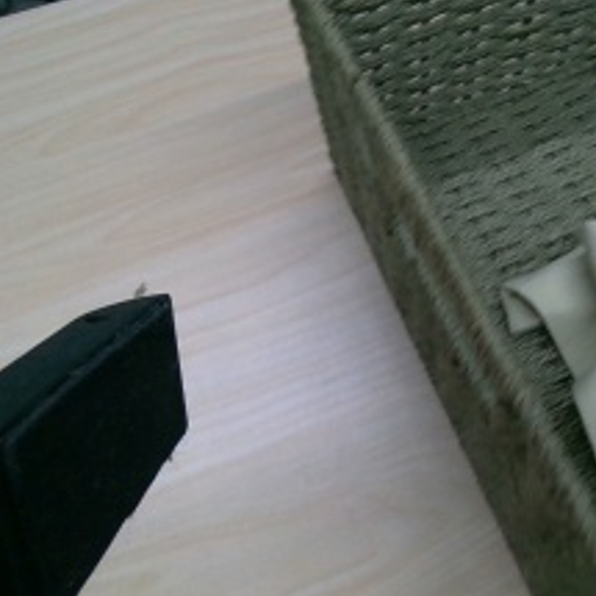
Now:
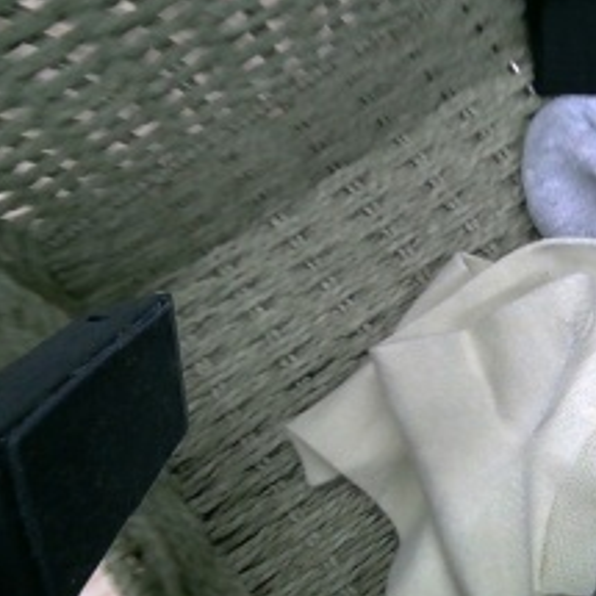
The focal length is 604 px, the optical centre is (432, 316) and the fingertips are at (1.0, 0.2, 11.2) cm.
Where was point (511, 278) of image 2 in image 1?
out of view
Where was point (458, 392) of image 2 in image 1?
out of view
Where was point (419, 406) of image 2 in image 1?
out of view
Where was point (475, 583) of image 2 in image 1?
out of view
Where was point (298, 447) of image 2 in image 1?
[507, 305]
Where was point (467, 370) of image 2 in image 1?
out of view
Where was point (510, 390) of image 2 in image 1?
out of view
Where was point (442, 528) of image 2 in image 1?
out of view
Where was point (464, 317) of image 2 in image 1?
out of view
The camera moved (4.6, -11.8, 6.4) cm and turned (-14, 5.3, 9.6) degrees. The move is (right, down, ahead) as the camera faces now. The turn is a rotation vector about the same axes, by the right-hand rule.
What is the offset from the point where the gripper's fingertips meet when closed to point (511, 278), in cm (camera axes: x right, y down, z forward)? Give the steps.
Same point in image 1: out of view, so can't triangulate
Estimated depth ≈ 19.0 cm
Right of the camera = (x − centre x) × depth ÷ focal length = (511 − 432) × 19.0 ÷ 604 = 2.5 cm
Down from the camera = (y − centre y) × depth ÷ focal length = (278 − 316) × 19.0 ÷ 604 = -1.2 cm
Offset = (right, down, depth) − fingertips = (2.5, -1.2, 19.0) − (1.0, 0.2, 11.2) = (1.5, -1.4, 7.8) cm
Is that point where the fingertips would close? no
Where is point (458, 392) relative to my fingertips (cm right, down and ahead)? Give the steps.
Same point in image 1: out of view, so can't triangulate
Estimated depth ≈ 17.4 cm
Right of the camera = (x − centre x) × depth ÷ focal length = (458 − 432) × 17.4 ÷ 604 = 0.7 cm
Down from the camera = (y − centre y) × depth ÷ focal length = (392 − 316) × 17.4 ÷ 604 = 2.2 cm
Offset = (right, down, depth) − fingertips = (0.7, 2.2, 17.4) − (1.0, 0.2, 11.2) = (-0.3, 2.0, 6.2) cm
Is that point where the fingertips would close? no
